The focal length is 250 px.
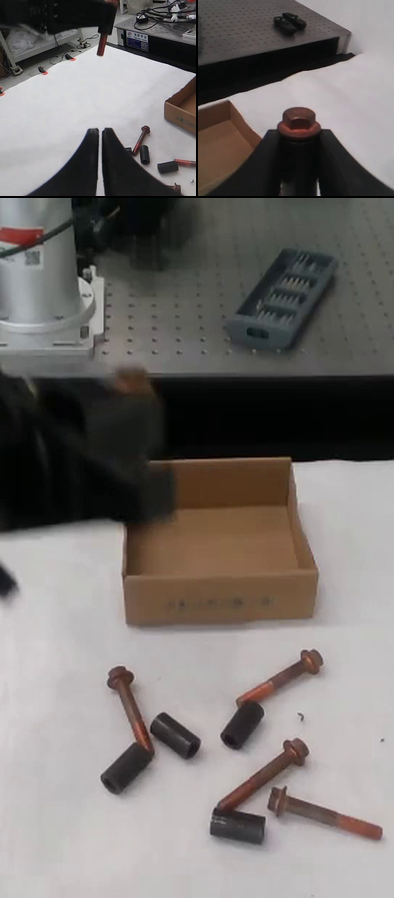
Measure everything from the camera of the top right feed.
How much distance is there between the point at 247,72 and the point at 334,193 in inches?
22.30

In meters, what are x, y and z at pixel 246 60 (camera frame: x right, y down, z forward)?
(-0.122, -0.092, 0.599)

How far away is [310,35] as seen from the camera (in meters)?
0.747

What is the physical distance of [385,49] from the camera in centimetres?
77.6

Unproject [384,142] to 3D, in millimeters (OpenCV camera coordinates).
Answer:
(190, 95, 540)

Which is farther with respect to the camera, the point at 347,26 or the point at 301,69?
the point at 347,26

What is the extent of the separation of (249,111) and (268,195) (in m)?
0.465

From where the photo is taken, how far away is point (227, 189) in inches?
2.80

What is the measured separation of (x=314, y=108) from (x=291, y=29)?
0.271 meters

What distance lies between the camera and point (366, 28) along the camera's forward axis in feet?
2.643

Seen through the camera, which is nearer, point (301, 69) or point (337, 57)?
point (301, 69)

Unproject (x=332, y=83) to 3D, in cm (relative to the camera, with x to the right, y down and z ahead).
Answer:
(9.9, -4.1, 67.4)

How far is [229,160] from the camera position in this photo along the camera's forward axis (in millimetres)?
434

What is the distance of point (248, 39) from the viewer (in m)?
0.652

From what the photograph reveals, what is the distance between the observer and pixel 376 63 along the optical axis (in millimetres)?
811

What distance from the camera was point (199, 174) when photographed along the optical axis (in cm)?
40.4

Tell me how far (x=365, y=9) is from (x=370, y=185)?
0.801 metres

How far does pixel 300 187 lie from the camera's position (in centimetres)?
11.3

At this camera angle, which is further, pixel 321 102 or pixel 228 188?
pixel 321 102

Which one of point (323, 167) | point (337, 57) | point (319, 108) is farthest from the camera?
point (337, 57)

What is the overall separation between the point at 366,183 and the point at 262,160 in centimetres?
3.5

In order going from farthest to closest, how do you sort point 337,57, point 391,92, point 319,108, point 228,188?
1. point 337,57
2. point 391,92
3. point 319,108
4. point 228,188

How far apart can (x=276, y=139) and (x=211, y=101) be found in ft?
1.536
